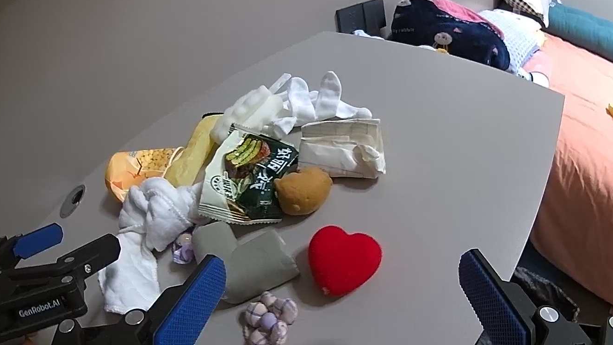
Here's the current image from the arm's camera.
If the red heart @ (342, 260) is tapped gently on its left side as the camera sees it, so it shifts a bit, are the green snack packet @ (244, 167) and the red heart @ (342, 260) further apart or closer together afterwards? further apart
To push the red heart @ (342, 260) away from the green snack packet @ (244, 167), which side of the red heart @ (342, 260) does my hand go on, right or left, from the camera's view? left
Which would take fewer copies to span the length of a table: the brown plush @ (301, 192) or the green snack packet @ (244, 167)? the green snack packet
